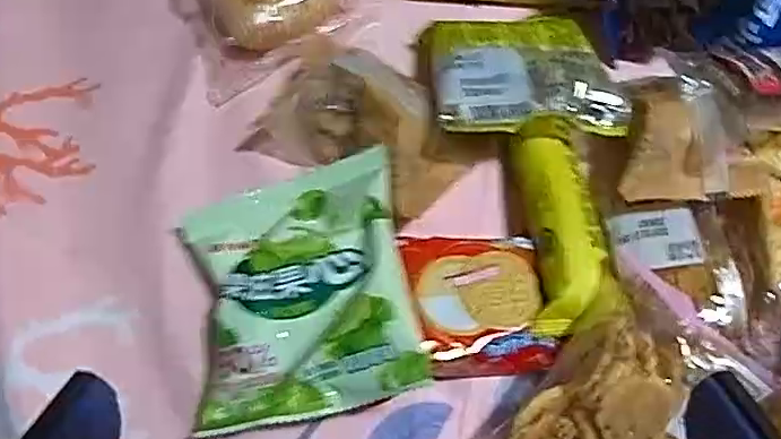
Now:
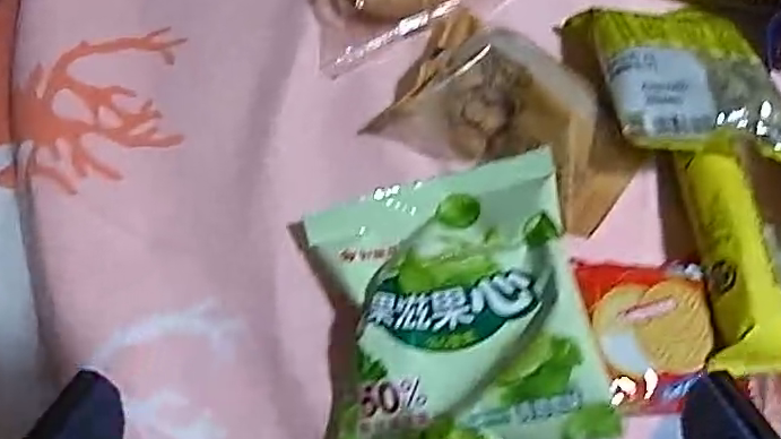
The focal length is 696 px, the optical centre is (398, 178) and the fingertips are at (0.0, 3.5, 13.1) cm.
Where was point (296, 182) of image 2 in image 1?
[182, 193]
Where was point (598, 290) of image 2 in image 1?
[423, 260]
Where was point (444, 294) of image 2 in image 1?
[286, 271]
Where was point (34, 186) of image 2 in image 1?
out of view
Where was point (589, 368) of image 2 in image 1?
[401, 323]
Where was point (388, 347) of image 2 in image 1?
[240, 317]
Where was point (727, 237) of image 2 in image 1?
[549, 207]
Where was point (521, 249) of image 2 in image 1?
[356, 231]
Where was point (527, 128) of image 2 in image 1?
[368, 130]
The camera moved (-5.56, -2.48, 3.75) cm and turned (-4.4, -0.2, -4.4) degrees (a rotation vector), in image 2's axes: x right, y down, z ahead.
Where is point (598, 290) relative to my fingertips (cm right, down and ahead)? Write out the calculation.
Match in image 1: (423, 260)
Lens distortion: small
Corrected for the turn = (423, 260) rotated by (4.4, 0.2, 4.4) degrees = (421, 208)
Shift in x = 421 - 598 = -177 px
Pixels from centre = 421 - 398 = 23 px
Depth = (focal length * move right - pixels from centre * move ahead) / shift = (696 * (-5.56) - 23 * 3.75) / (-177) = (-3869.76 - 86.25) / (-177) = -3956.01 / (-177) = 22.4 cm
Right of the camera ≈ 6.7 cm
Down from the camera ≈ 3.7 cm
Offset = (right, down, depth) - fingertips = (6.7, 3.7, 22.4) - (0.0, 3.5, 13.1) = (6.7, 0.2, 9.3) cm
Between the fingers? no
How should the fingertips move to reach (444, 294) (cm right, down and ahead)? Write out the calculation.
Match in image 1: (286, 271)
Lens distortion: small
Corrected for the turn = (286, 271) rotated by (4.4, 0.2, 4.4) degrees = (285, 208)
Shift in x = 285 - 444 = -159 px
Pixels from centre = 285 - 398 = -113 px
Depth = (focal length * move right - pixels from centre * move ahead) / shift = (696 * (-5.56) - (-113) * 3.75) / (-159) = (-3869.76 - (-423.75)) / (-159) = -3446.01 / (-159) = 21.7 cm
Right of the camera = (x - centre x) * depth / focal length = (444 - 398) * 21.7 / 696 = 1.4 cm
Down from the camera = (y - centre y) * depth / focal length = (294 - 178) * 21.7 / 696 = 3.6 cm
Offset = (right, down, depth) - fingertips = (1.4, 3.6, 21.7) - (0.0, 3.5, 13.1) = (1.4, 0.1, 8.6) cm
Between the fingers? no
